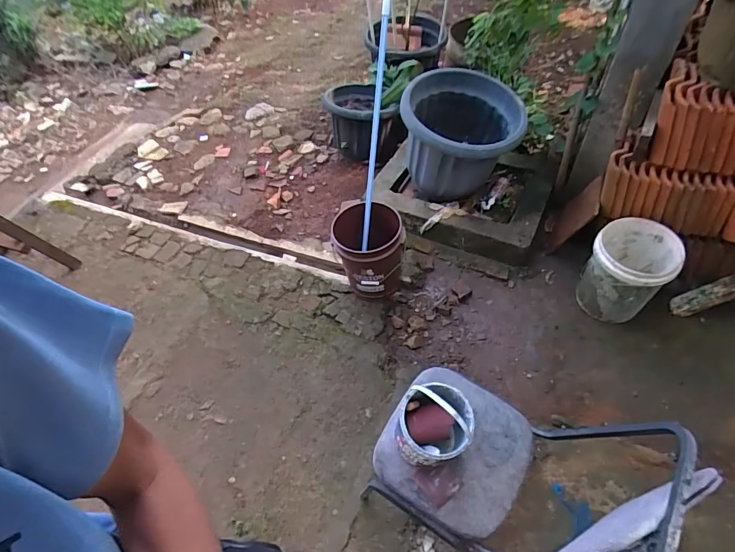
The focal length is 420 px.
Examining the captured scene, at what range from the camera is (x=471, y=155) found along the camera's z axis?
1.835 m

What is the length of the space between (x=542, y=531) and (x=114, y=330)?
1.558 metres

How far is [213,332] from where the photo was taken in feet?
6.411

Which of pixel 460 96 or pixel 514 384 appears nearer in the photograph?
pixel 514 384

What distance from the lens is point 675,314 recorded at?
5.776ft

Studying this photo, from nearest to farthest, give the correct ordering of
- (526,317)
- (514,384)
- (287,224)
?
(514,384) → (526,317) → (287,224)

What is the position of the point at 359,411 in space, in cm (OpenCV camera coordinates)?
(-3.2, 55.0, 167.1)

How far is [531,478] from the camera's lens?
1.475 metres

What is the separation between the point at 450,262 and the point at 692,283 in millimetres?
1054

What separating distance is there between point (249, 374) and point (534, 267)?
1435mm

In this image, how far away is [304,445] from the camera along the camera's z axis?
162.7cm

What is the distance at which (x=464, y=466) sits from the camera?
1.137 metres

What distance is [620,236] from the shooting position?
175.5cm

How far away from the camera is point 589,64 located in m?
1.717

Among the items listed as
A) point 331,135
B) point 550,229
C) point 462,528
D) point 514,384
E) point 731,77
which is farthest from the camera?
point 331,135

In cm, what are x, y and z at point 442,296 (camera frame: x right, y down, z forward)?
(36.1, 10.0, 200.7)

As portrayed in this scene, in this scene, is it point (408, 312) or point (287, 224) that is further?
point (287, 224)

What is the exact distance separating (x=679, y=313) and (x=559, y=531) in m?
1.059

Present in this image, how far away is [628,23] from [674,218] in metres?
0.757

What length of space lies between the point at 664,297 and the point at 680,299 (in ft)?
0.182

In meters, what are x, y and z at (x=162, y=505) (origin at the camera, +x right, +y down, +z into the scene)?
(-0.177, 0.198, 0.357)

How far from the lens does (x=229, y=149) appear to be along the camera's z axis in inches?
108.11
